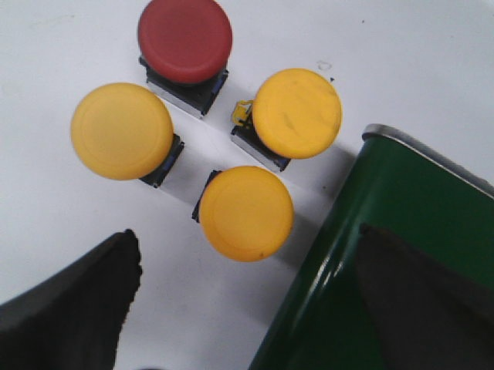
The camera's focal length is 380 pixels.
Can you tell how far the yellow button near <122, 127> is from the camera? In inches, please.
Roughly 5.8 in from the viewpoint.

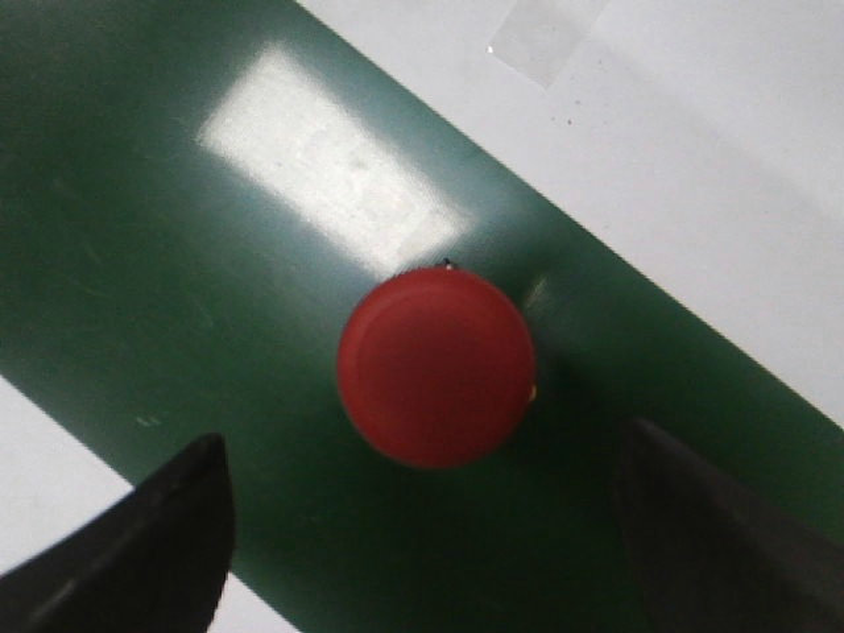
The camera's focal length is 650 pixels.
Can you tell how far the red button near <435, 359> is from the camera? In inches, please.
Roughly 5.4 in from the viewpoint.

